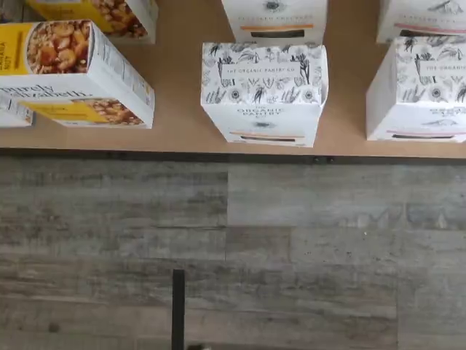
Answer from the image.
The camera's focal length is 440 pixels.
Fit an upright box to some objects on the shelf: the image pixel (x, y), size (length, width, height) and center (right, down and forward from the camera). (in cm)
white patterned cracker box: [252, 92]; [12.0, 6.4, 19.4]; [4.1, -8.1, 51.5] cm

